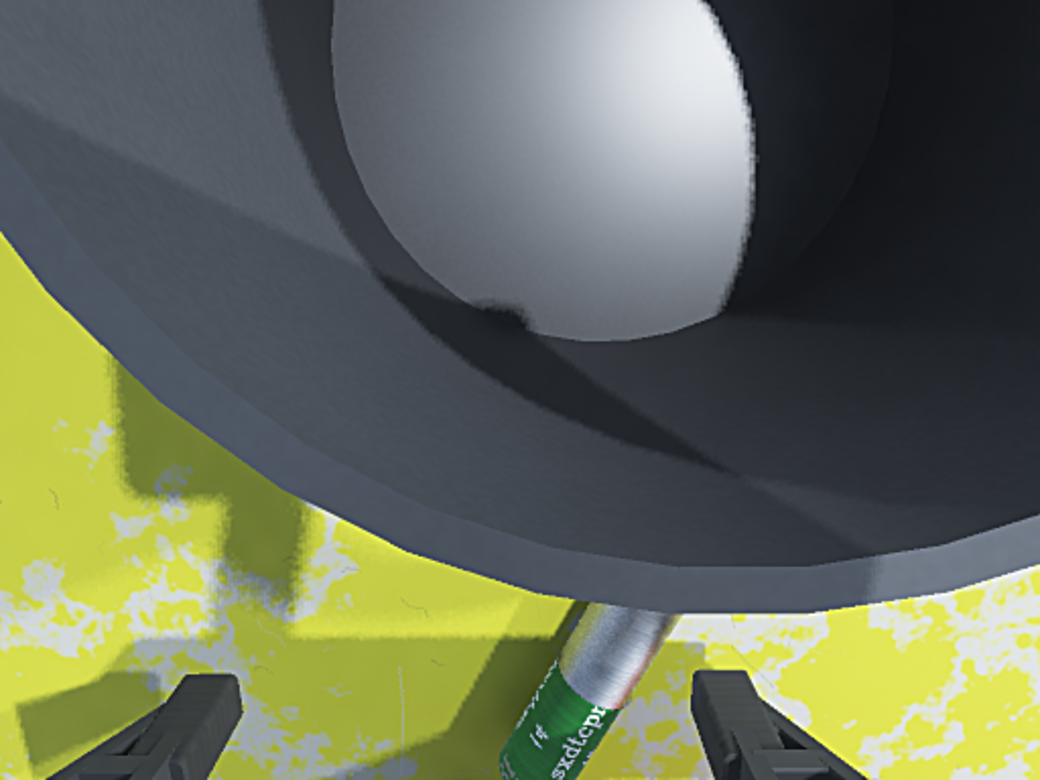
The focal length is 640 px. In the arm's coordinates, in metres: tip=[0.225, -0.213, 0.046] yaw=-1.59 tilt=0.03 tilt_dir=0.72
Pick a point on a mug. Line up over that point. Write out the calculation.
Mug: pixel (602, 204)
Spot straight below the gripper: (473, 642)
Offset right in the picture ≈ 0.022 m
Offset up in the picture ≈ 0.081 m
Picture right, in the arm's axes = (cos(yaw), sin(yaw)) = (cos(-1.59), sin(-1.59)) = (-0.019, -1.000)
Picture up, in the arm's axes = (-sin(yaw), cos(yaw)) = (1.000, -0.019)
Move = offset right × picture right + offset up × picture up = 0.022 × (-0.019, -1.000) + 0.081 × (1.000, -0.019) = (0.081, -0.024) m
New position = tip + move = (0.225, -0.213) + (0.081, -0.024) = (0.306, -0.237) m
Distance to move = √(0.081² + (-0.024)²) = 0.084 m
Lined up before moving (within 0.02 m)? 0.084 ≥ 0.02, so no
